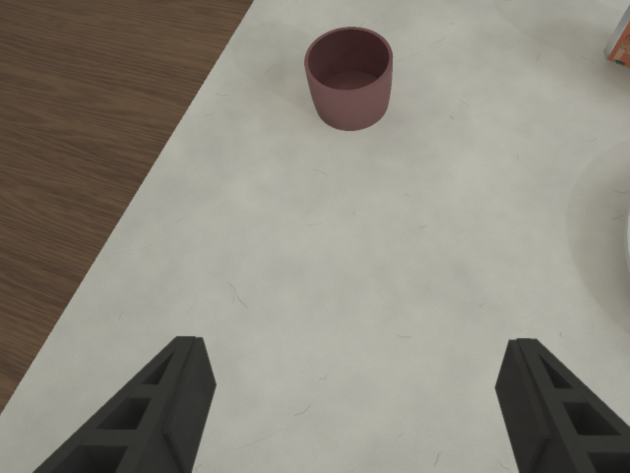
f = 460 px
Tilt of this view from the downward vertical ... 26°
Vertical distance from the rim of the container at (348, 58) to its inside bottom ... 35mm
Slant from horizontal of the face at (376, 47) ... 89°
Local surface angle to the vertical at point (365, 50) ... 2°
